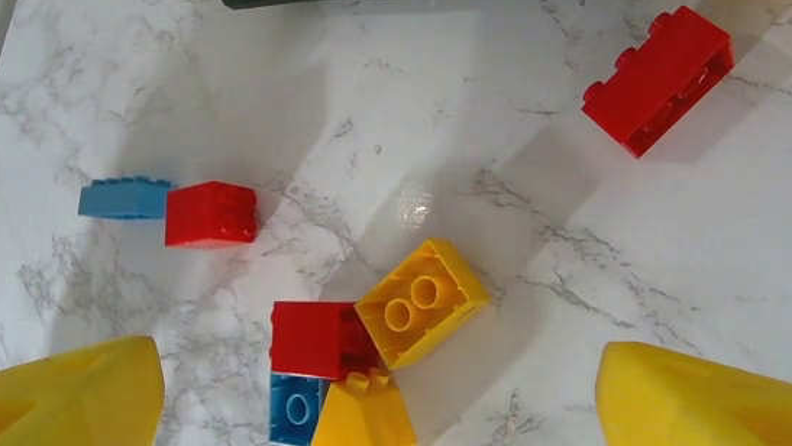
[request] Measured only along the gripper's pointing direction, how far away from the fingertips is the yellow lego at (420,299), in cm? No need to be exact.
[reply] 12 centimetres.
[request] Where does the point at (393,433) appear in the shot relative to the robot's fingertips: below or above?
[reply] Below.
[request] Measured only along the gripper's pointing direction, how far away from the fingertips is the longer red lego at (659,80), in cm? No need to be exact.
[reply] 11 centimetres.
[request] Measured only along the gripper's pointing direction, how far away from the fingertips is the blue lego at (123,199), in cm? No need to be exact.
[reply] 23 centimetres.
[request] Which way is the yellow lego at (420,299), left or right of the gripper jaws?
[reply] Right.
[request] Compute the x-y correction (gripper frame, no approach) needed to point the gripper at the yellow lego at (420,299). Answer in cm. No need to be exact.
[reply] 2 centimetres right, then 8 centimetres down.
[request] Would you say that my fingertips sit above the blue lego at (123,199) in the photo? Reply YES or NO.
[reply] NO.
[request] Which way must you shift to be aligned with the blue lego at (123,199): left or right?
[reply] Left.
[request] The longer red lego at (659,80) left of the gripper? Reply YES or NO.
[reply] NO.
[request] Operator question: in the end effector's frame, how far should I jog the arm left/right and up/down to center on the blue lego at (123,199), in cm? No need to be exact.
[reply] 16 centimetres left, then 10 centimetres down.
